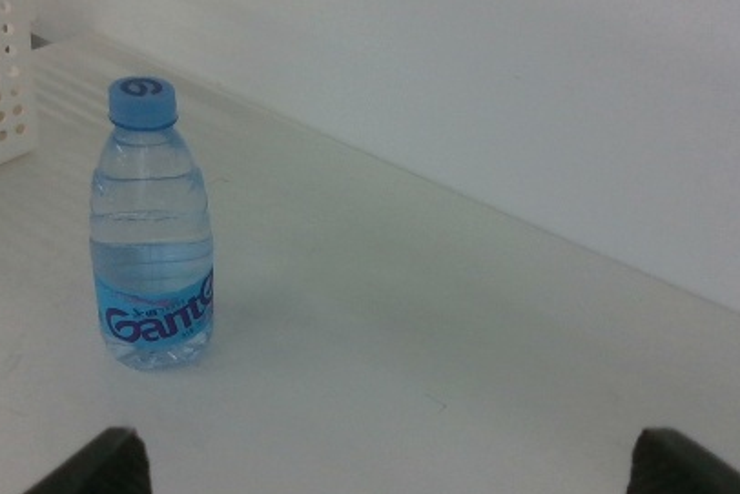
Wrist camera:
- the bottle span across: 6 cm
